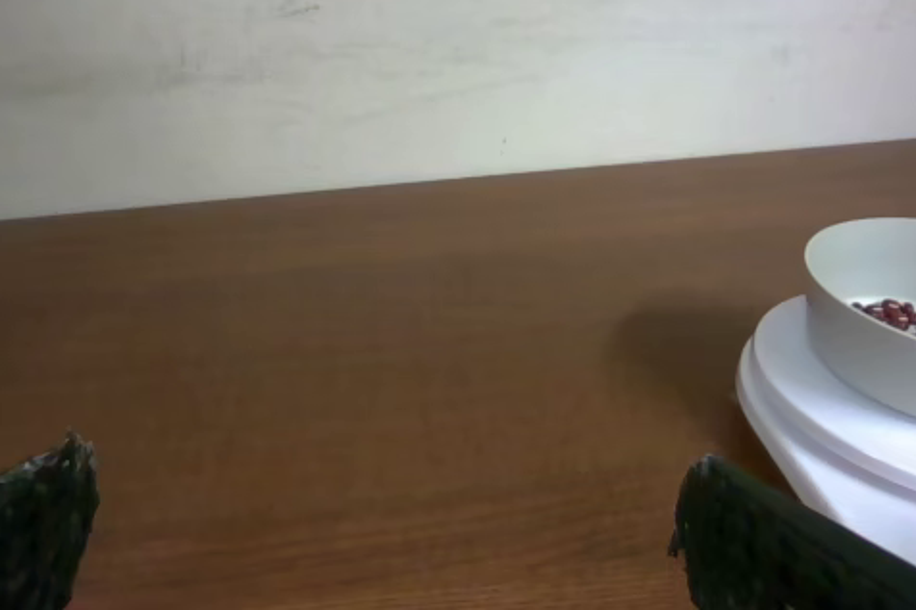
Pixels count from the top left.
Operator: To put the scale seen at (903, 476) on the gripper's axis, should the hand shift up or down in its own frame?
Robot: Down
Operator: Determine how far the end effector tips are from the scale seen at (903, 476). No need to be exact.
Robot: About 0.26 metres
